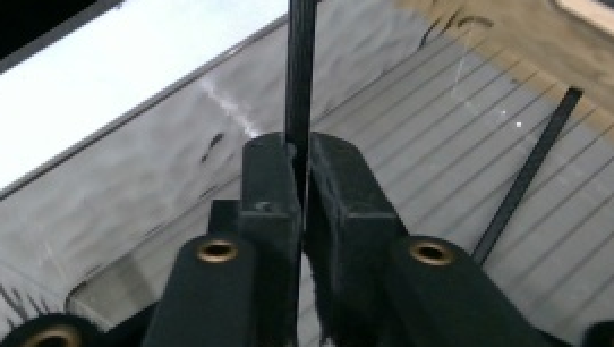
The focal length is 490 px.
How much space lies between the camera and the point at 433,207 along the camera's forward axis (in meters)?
0.221

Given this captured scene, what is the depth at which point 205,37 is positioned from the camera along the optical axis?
11.01 inches

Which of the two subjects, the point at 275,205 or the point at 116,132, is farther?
the point at 116,132

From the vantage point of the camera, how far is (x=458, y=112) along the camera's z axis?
24.4cm

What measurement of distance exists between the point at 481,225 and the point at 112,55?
21.7 cm

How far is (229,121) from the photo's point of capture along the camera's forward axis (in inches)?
7.99

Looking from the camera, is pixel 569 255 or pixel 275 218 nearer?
pixel 275 218

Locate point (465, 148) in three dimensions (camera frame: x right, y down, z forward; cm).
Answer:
(7.1, -1.2, 23.4)

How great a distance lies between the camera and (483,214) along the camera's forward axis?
8.59 inches

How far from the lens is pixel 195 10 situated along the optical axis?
0.953ft

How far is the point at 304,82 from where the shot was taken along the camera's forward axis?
0.107 metres

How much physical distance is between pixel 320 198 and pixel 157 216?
0.476 feet

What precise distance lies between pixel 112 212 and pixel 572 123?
20.6cm

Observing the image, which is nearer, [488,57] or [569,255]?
[569,255]

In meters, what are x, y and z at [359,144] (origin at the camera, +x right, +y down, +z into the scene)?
(0.024, -0.014, 0.238)

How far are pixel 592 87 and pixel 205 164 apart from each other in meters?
0.181

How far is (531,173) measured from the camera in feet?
0.732

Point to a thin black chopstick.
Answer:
(300, 1)
